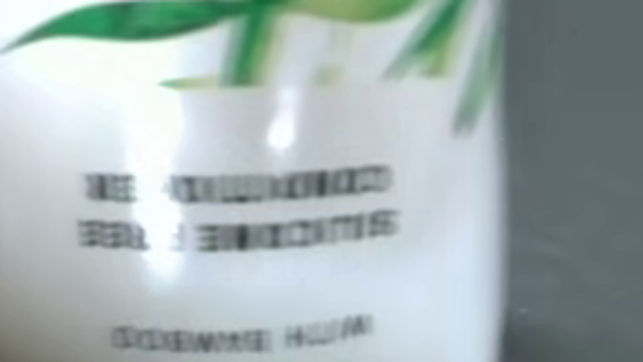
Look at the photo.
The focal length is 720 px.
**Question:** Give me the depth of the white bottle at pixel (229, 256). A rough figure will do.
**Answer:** about 7 cm

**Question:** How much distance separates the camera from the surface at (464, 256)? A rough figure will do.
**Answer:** about 8 cm

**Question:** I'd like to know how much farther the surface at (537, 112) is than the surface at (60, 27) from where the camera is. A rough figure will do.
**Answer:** about 5 cm

